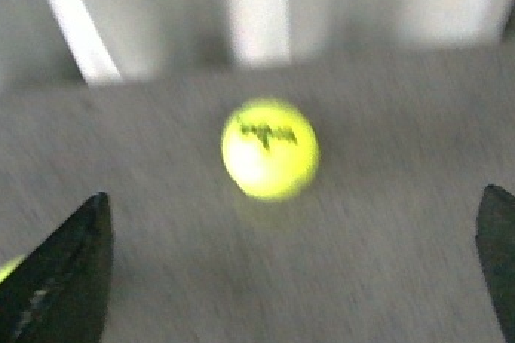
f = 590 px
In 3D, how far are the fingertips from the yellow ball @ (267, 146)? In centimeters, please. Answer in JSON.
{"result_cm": 32}

